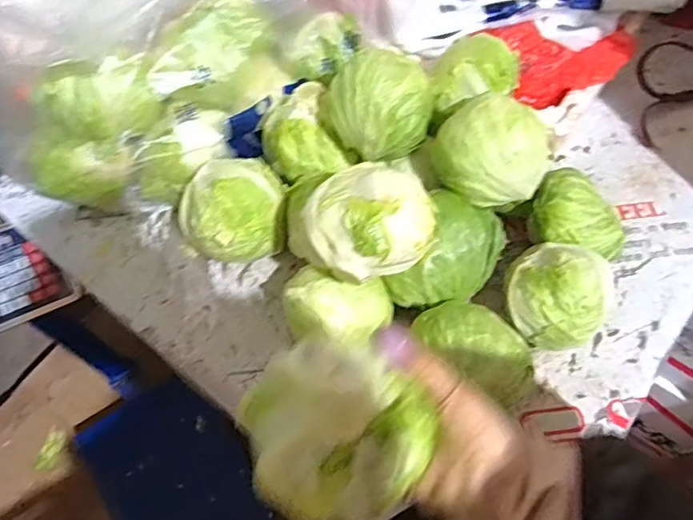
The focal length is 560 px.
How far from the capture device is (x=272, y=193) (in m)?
0.58

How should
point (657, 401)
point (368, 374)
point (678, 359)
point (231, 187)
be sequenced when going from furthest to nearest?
point (657, 401)
point (678, 359)
point (231, 187)
point (368, 374)

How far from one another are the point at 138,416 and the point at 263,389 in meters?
0.99

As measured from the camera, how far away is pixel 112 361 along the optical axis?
46.24 inches

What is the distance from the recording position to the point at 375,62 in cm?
55.7

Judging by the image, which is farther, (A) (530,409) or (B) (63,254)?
(B) (63,254)

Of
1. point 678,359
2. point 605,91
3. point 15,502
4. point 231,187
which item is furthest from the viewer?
point 15,502

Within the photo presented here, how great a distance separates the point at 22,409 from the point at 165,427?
392 millimetres

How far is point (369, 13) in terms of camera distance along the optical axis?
660 millimetres

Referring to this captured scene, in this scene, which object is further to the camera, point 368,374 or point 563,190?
point 563,190

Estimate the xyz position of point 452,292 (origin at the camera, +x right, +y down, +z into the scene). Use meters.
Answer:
(0.106, 0.033, 0.563)

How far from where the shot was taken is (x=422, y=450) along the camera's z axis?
13.03 inches

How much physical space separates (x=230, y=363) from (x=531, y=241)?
14.46 inches

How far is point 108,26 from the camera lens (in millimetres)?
514

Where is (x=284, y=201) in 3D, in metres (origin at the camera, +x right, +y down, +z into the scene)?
(-0.066, -0.062, 0.595)

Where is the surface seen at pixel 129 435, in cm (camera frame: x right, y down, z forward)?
(-45.6, 36.8, 117.7)

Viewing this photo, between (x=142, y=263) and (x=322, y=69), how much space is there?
0.31m

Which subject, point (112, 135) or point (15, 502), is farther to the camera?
point (15, 502)

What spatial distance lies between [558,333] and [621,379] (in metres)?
0.11

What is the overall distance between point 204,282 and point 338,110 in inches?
9.41

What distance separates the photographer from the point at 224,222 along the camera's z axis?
0.56 meters

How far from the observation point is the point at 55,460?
1.26m

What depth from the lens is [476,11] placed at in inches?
28.40
